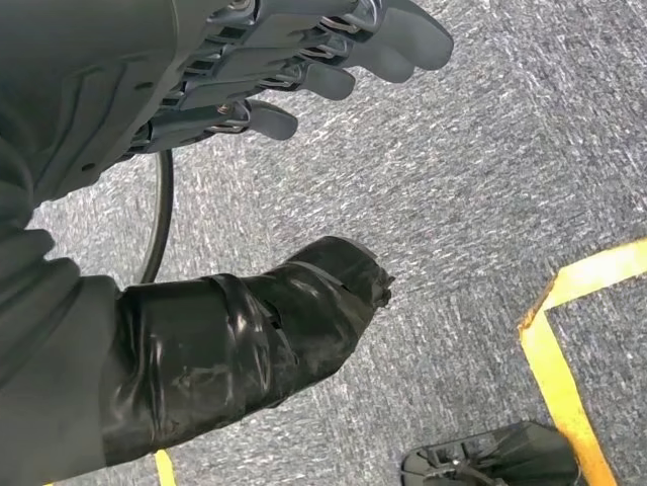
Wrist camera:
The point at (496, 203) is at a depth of 0.350 m.
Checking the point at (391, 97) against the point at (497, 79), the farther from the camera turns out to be the point at (391, 97).
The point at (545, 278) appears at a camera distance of 0.319 m.
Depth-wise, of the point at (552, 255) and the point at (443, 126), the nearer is the point at (552, 255).
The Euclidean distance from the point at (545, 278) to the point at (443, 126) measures 0.163 m.
